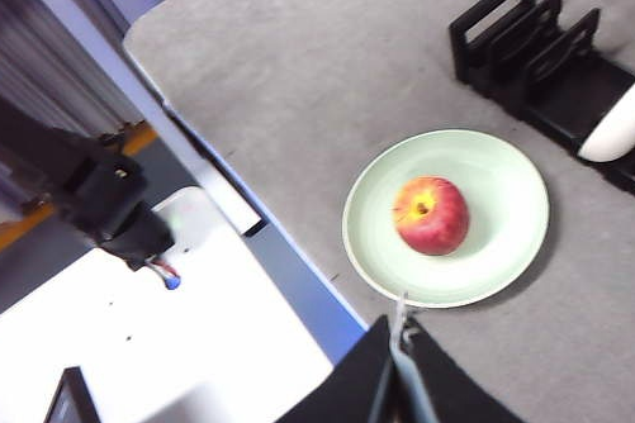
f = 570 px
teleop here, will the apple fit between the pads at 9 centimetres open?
yes
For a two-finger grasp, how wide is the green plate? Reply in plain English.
20 centimetres wide.
